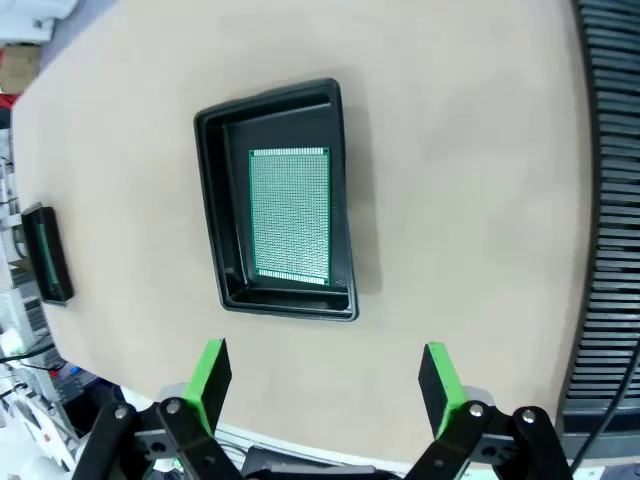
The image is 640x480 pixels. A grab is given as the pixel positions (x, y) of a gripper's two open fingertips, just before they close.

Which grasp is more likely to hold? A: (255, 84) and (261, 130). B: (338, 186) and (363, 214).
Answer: A

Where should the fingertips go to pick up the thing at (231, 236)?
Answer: [[333, 201], [368, 199]]

